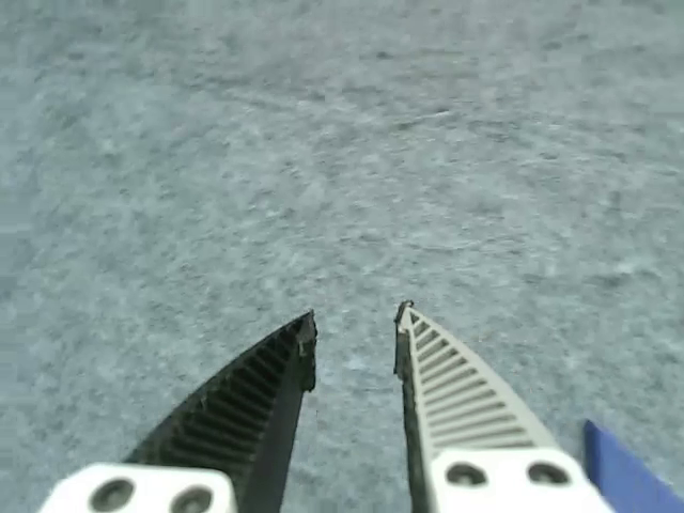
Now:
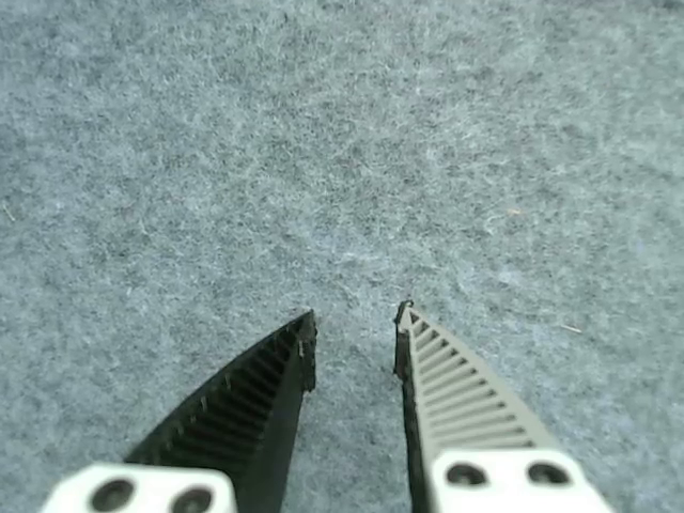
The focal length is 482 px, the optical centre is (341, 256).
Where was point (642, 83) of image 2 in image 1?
[408, 188]
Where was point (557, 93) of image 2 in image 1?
[348, 213]
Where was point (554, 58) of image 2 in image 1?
[338, 188]
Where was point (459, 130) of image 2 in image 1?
[285, 260]
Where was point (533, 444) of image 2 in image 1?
on the gripper
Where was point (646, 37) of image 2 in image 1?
[400, 154]
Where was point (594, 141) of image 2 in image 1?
[386, 240]
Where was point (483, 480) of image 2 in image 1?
on the gripper
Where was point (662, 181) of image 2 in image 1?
[446, 256]
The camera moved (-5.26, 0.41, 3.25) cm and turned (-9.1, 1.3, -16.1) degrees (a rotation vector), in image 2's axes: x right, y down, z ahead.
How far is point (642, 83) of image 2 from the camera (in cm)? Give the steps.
In image 1: (408, 188)
Lens distortion: small
Without the rotation = (408, 188) rotated by (9.1, -1.3, 16.1) degrees = (427, 130)
Parallax in x = 427 - 642 = -215 px
Pixels from centre = 427 - 341 = 86 px
Depth = (focal length × move right - pixels from centre × move ahead) / parallax = (482 × (-5.26) - 86 × 3.25) / (-215) = (-2535.32 - 279.5) / (-215) = -2814.82 / (-215) = 13.1 cm
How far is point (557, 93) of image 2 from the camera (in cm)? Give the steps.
In image 1: (348, 213)
Lens distortion: small
Without the rotation = (348, 213) rotated by (9.1, -1.3, 16.1) degrees = (360, 137)
Parallax in x = 360 - 557 = -197 px
Pixels from centre = 360 - 341 = 19 px
Depth = (focal length × move right - pixels from centre × move ahead) / parallax = (482 × (-5.26) - 19 × 3.25) / (-197) = (-2535.32 - 61.75) / (-197) = -2597.07 / (-197) = 13.2 cm
